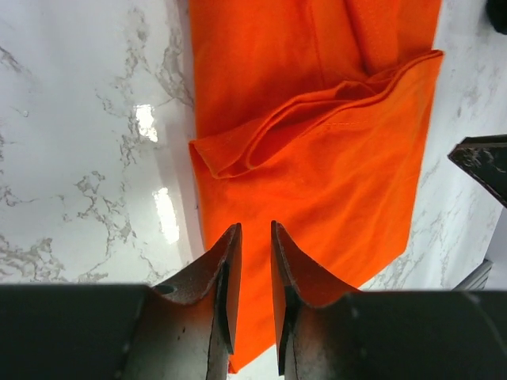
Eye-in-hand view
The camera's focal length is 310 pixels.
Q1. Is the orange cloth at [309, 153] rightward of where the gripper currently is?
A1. Yes.

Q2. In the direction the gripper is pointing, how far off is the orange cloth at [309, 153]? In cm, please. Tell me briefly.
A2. Still 5.3 cm.

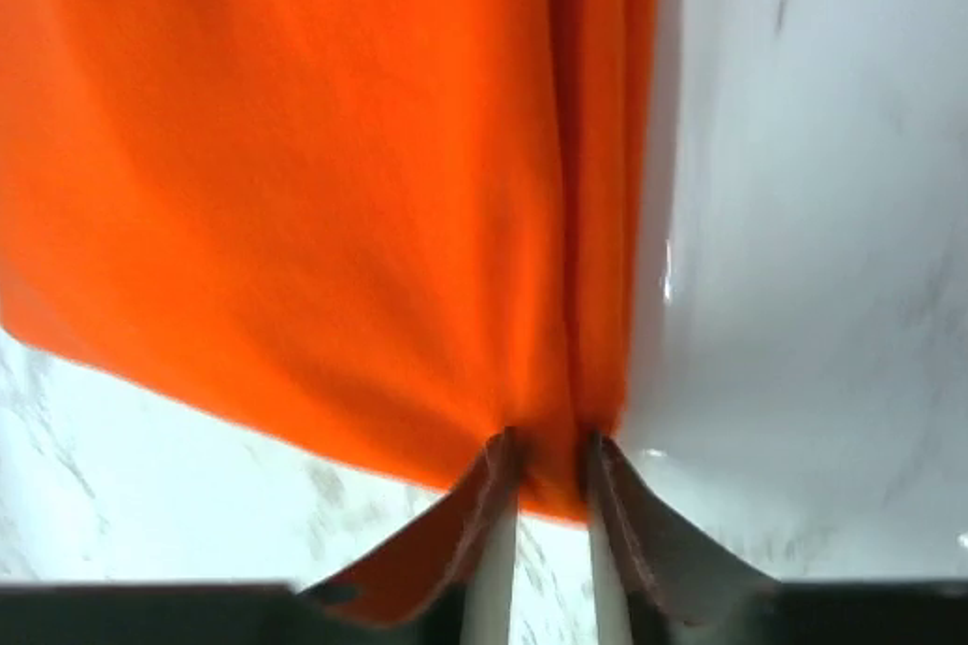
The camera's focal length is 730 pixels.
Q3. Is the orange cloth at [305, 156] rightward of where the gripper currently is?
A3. No.

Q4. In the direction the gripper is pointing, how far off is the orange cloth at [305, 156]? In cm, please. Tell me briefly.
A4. Still 5.8 cm.

